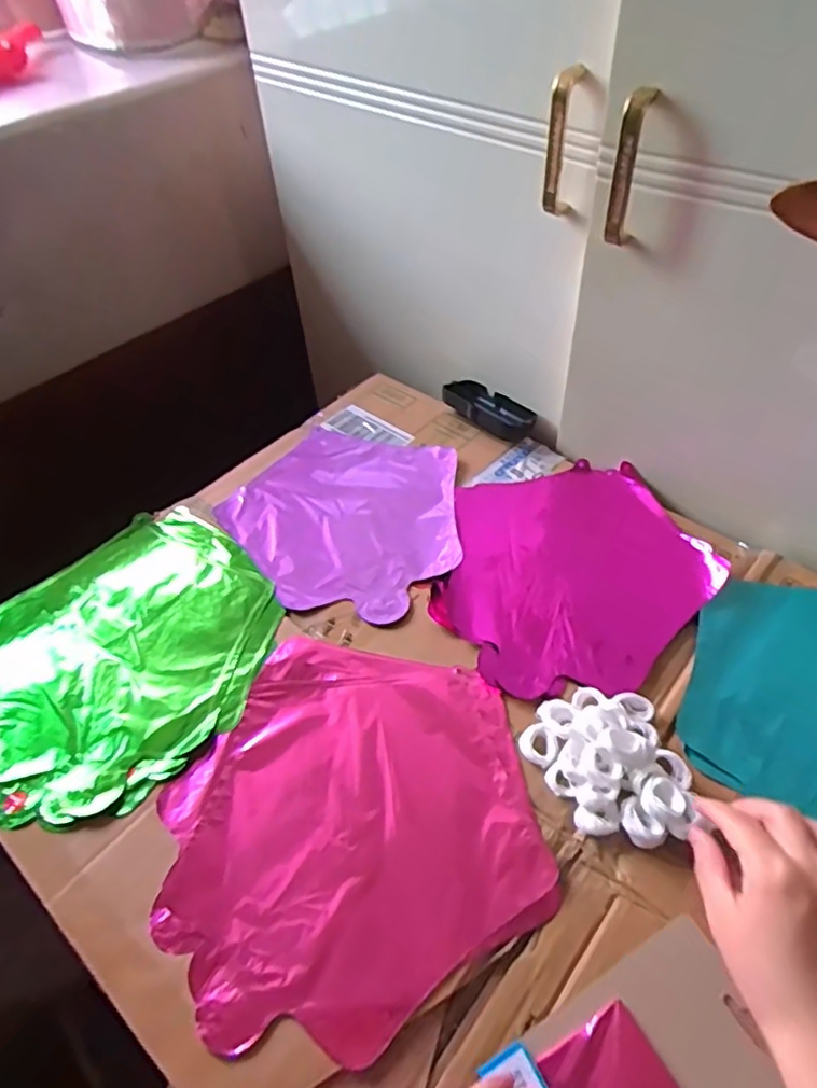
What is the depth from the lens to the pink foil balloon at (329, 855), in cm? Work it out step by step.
Edges: (348, 649), (351, 1072)
Actual size parallel to the image plane ≈ 28.8 cm
Size in the image = sqrt((351 - 348)^2 + (1072 - 649)^2) = 423 px
Focal length ≈ 660 px
Depth = focal length * actual size / size in the image = 660 * 28.8 / 423 = 44.9 cm
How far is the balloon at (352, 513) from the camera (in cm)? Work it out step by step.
Edges: (213, 515), (455, 515)
Actual size parallel to the image plane ≈ 23.4 cm
Size in the image = 455 - 213 = 242 px
Depth = focal length * actual size / size in the image = 660 * 23.4 / 242 = 63.8 cm
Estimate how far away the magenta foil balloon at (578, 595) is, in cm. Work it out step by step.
Edges: (435, 583), (723, 583)
Actual size parallel to the image plane ≈ 25.3 cm
Size in the image = 723 - 435 = 288 px
Depth = focal length * actual size / size in the image = 660 * 25.3 / 288 = 58.0 cm
